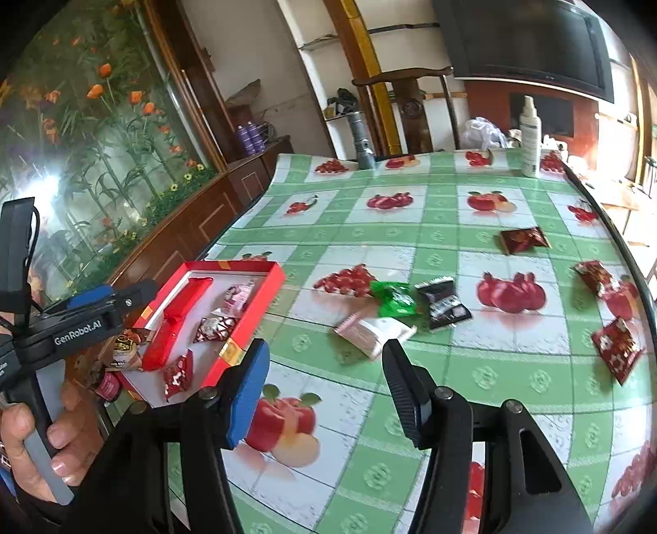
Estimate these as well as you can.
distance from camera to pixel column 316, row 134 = 156.6 cm
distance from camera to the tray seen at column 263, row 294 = 31.6 cm
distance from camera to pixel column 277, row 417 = 21.5 cm
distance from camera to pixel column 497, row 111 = 99.2 cm
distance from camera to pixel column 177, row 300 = 36.7 cm
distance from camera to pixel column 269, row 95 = 143.4 cm
